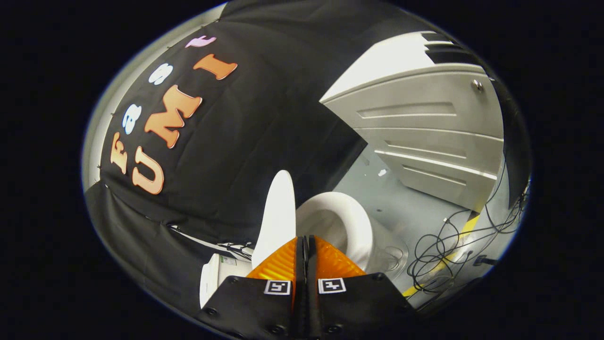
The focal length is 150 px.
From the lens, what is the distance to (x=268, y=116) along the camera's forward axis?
0.864m

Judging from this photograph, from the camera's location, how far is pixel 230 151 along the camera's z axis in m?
0.851

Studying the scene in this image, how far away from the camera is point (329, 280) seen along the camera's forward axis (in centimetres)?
6.8

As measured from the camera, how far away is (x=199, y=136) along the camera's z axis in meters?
0.745

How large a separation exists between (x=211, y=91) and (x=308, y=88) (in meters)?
0.642

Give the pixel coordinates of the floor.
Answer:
(406, 208)

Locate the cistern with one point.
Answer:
[211, 278]

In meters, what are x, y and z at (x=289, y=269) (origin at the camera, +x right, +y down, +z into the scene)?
(-0.013, 0.073, 0.087)

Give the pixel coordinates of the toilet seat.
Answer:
[351, 224]

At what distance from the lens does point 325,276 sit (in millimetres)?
79

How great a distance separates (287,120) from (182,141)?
0.697 m

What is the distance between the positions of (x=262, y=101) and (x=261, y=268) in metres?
0.982

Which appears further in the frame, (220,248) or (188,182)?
(220,248)

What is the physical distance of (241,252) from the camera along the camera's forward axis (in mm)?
1215

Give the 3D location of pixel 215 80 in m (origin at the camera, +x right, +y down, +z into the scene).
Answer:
(-0.579, -0.692, 0.653)

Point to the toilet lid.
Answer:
[277, 217]

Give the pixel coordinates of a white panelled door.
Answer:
(424, 137)

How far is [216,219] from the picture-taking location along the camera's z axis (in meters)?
0.965

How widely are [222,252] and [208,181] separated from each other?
850mm

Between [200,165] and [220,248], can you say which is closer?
[200,165]

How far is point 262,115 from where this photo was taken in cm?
84.9
